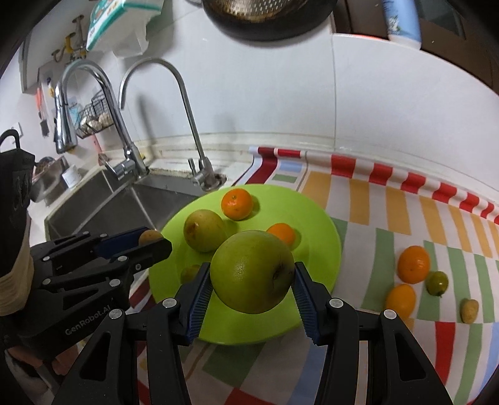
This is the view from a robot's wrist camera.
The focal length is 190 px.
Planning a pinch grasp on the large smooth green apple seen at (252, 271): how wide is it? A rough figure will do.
~5 cm
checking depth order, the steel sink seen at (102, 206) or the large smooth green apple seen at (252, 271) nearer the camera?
the large smooth green apple
